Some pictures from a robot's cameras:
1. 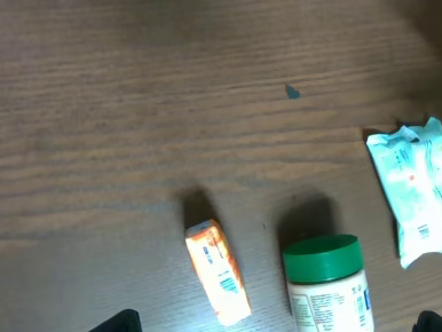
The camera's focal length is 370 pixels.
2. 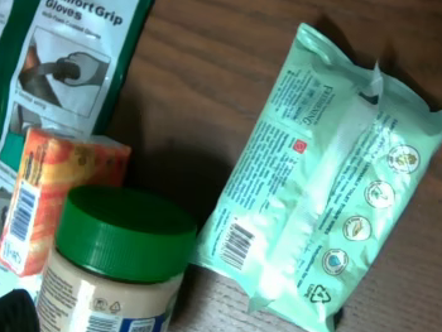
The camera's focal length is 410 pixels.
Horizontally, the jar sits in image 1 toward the right.
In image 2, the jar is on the left.
